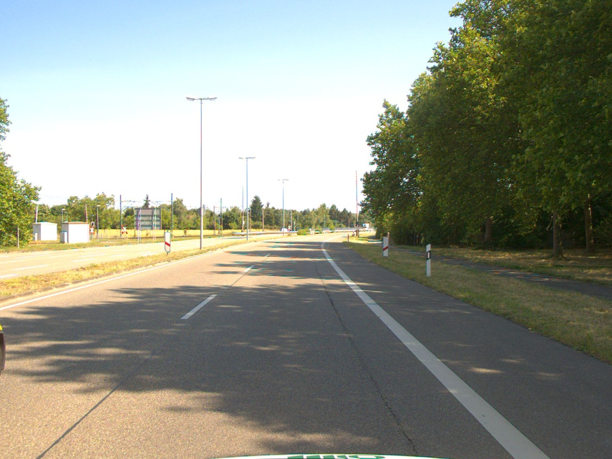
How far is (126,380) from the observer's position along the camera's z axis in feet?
20.8

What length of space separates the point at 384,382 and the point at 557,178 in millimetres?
18444

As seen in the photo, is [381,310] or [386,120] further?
[386,120]

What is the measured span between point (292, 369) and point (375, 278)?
43.7ft

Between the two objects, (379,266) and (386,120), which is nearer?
(379,266)

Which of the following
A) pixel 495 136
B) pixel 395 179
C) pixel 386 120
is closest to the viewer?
pixel 495 136

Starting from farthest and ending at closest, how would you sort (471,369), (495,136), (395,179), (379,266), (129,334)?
(395,179) > (495,136) > (379,266) > (129,334) > (471,369)

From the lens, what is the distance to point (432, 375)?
6.64 metres

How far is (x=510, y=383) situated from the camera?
637 cm

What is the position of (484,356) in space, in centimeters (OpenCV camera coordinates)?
(220, 150, 764)

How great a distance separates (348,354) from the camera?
773 cm

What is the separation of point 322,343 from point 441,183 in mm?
29434

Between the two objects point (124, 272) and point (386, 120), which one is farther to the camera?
point (386, 120)

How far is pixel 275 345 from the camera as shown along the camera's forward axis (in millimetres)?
8167

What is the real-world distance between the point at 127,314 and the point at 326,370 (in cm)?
553

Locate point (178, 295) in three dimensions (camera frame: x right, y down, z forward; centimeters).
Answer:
(-303, 150, 1462)

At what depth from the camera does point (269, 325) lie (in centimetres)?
997

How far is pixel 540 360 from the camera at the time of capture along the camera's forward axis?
7.49m

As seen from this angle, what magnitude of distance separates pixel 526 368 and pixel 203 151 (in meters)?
38.0

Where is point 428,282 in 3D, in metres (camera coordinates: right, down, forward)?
(3.52, 1.46, 17.69)

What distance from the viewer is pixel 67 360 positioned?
7337 mm

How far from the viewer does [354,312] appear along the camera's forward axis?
11.6 metres

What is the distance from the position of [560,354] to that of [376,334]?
8.35ft
